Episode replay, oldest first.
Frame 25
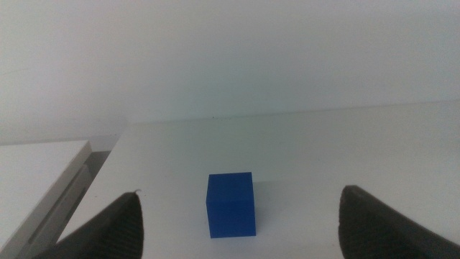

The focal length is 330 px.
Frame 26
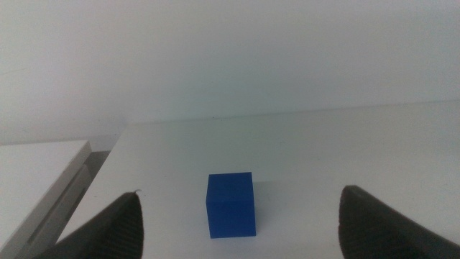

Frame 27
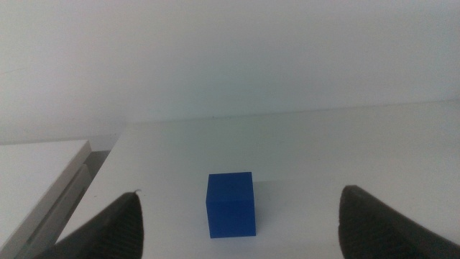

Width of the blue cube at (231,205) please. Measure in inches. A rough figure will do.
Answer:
2
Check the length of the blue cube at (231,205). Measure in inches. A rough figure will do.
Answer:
3
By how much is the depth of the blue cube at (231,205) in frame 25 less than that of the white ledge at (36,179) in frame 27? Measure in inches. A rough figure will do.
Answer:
6
